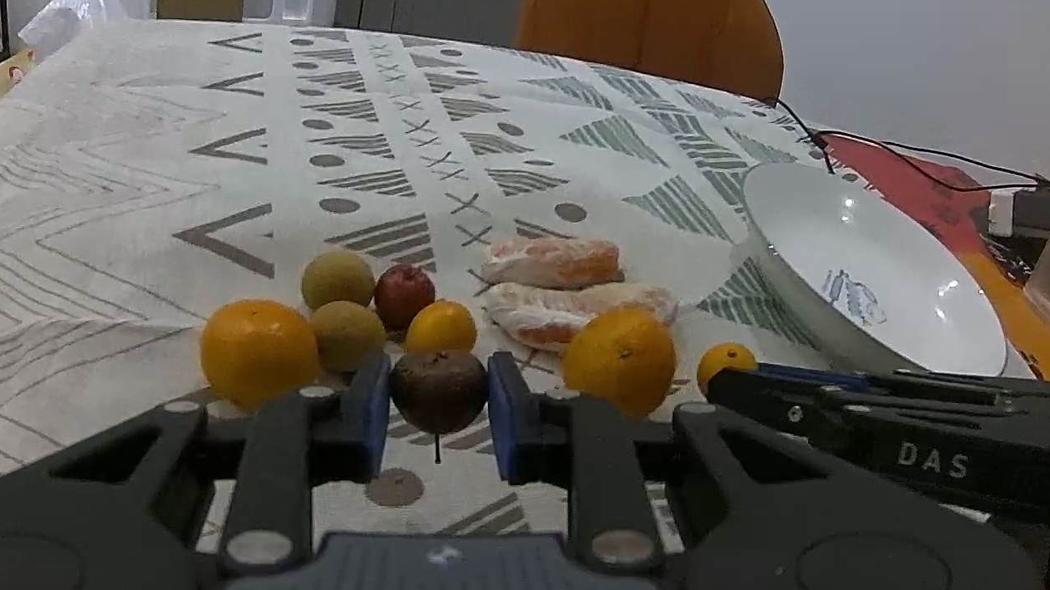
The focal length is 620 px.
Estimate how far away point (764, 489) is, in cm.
6.5
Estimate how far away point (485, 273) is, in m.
0.268
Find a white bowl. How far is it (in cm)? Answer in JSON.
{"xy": [875, 289], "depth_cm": 32.5}
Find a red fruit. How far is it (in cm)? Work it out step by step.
Location: (404, 289)
Edge pixels: (381, 275), (418, 312)
Span in pixels = √((418 - 381)² + (312 - 275)²) = 52 px
True span ≈ 1.9 cm
Depth = focal length · true span / span in pixels = 620 · 1.9 / 52 = 22.7 cm
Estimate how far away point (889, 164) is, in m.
0.591
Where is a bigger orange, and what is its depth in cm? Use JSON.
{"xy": [256, 349], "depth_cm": 17.8}
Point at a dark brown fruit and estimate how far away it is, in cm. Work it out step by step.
Location: (441, 390)
Edge pixels: (438, 351), (438, 434)
Span in pixels = 434 - 351 = 83 px
True span ≈ 1.9 cm
Depth = focal length · true span / span in pixels = 620 · 1.9 / 83 = 14.2 cm
